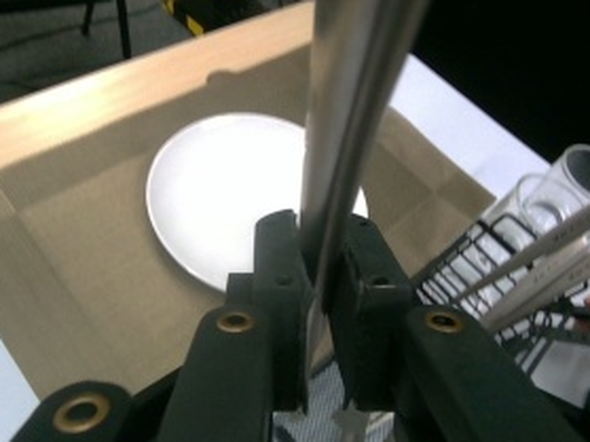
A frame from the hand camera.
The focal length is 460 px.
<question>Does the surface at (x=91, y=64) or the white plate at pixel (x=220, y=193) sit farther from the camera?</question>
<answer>The surface at (x=91, y=64)</answer>
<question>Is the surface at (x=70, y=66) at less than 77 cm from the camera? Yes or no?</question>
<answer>No</answer>
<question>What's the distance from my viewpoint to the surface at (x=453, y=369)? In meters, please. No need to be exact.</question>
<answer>0.06 m</answer>
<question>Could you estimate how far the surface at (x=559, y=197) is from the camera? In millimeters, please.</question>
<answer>443 mm</answer>
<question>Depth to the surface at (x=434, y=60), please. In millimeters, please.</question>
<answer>728 mm</answer>
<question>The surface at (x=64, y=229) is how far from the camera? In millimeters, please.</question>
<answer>366 mm</answer>
